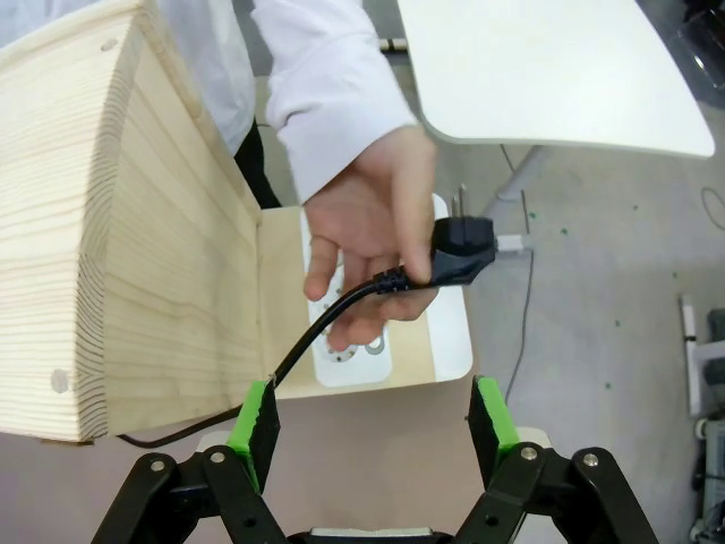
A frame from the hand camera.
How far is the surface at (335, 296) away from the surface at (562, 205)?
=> 54.8 inches.
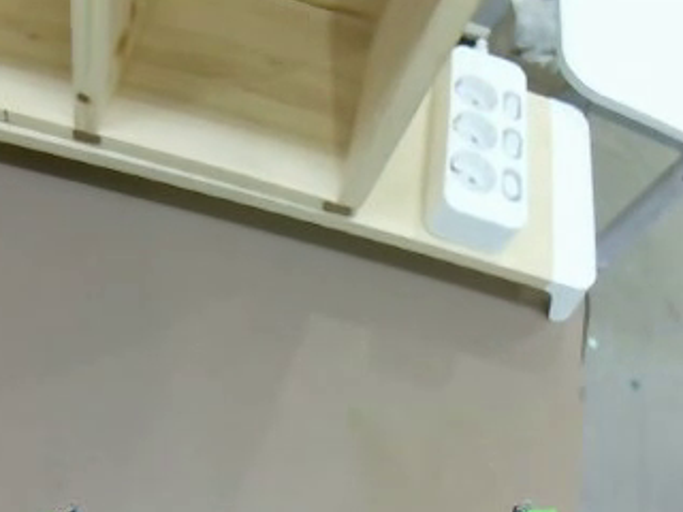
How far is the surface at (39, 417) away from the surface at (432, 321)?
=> 12.2 inches.
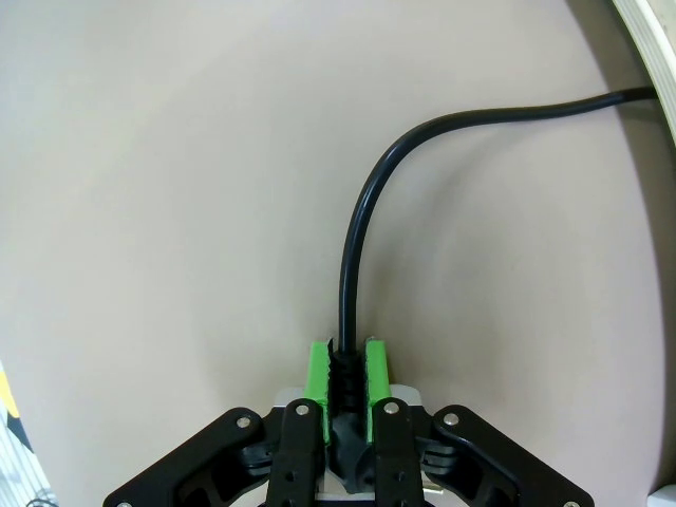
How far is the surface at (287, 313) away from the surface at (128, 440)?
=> 4.9 inches.
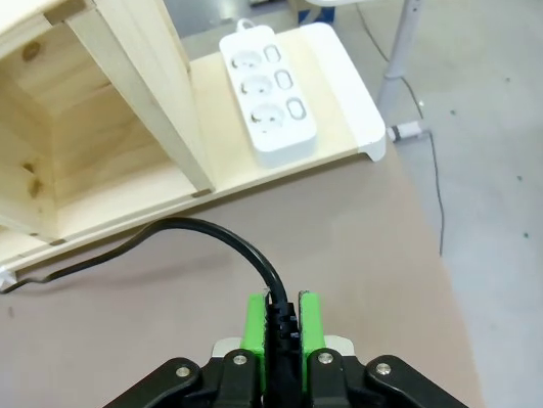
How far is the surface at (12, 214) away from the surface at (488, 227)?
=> 58.4 inches.
